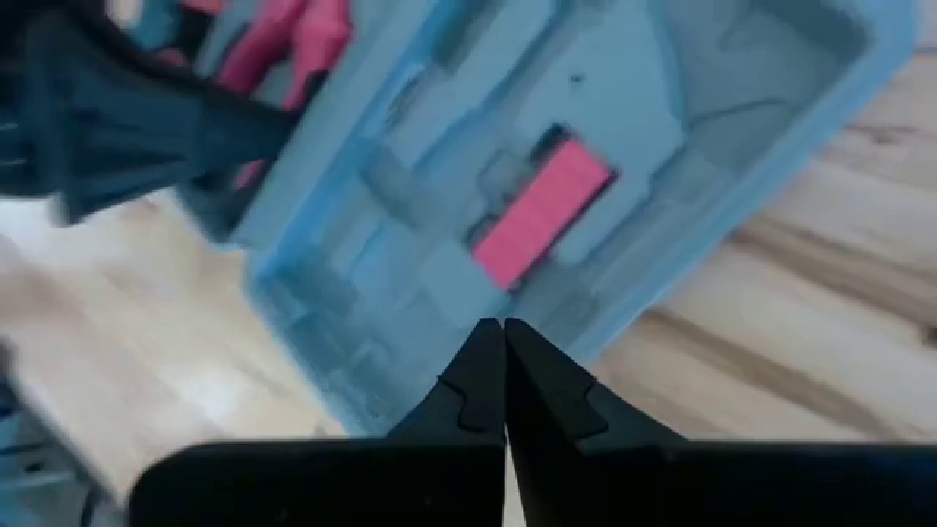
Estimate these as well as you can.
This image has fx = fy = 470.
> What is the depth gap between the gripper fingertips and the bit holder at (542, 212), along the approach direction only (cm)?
5.5
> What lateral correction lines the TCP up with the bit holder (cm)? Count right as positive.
+1.4
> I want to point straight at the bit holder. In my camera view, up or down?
up
